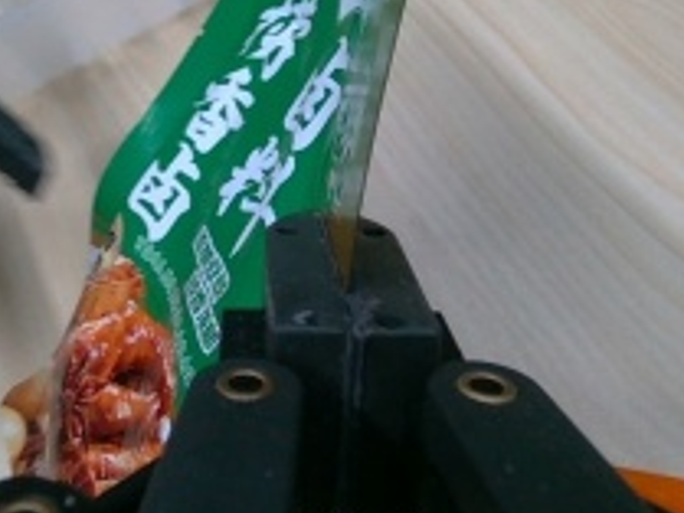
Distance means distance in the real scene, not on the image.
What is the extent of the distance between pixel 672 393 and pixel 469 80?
14.2cm

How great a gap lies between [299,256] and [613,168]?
0.21 meters

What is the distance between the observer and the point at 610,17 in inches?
12.34

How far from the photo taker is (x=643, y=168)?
0.909ft

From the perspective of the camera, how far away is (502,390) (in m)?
0.07

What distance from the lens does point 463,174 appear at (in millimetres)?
281

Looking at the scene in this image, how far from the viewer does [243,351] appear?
0.09 metres

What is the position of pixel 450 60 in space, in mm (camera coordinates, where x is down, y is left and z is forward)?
(-84, -45, 309)

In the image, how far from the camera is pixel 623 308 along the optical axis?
252 millimetres

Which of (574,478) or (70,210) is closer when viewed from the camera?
(574,478)

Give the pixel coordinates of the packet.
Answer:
(247, 151)

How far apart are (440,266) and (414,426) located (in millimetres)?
187

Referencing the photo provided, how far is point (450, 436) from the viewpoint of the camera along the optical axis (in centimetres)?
6.7

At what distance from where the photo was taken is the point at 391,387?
7.8cm

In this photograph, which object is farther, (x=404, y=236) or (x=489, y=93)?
(x=489, y=93)

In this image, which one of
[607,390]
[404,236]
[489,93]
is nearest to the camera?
[607,390]

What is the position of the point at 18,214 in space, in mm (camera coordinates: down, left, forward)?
(-18, 137, 286)

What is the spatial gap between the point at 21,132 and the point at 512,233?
17.5cm
